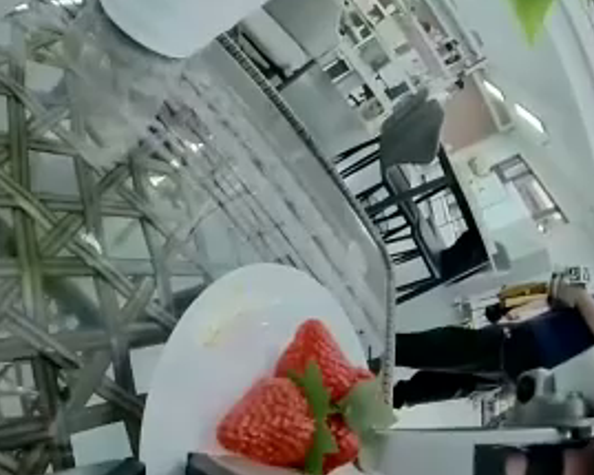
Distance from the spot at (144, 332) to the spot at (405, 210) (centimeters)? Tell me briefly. Estimated: 191.2 centimetres.
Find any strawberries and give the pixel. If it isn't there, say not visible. (297, 407)
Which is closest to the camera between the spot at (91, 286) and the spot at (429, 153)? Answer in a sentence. The spot at (91, 286) is nearer.
